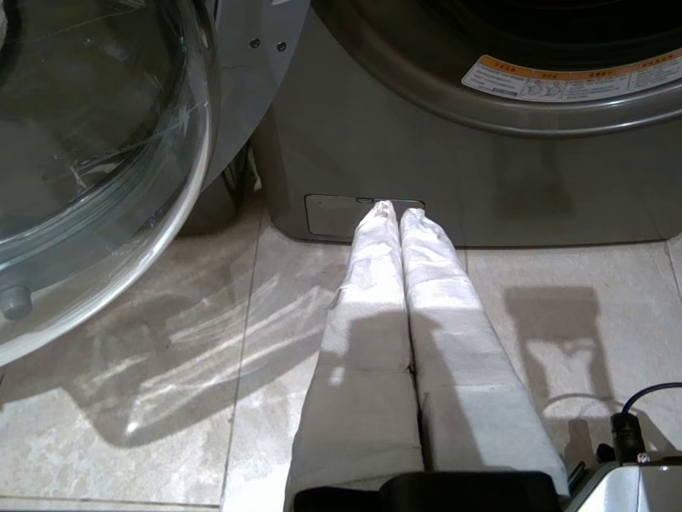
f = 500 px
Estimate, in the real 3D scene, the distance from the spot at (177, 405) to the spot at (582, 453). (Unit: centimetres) 55.3cm
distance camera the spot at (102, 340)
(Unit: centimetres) 72.7cm
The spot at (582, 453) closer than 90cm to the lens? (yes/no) Yes
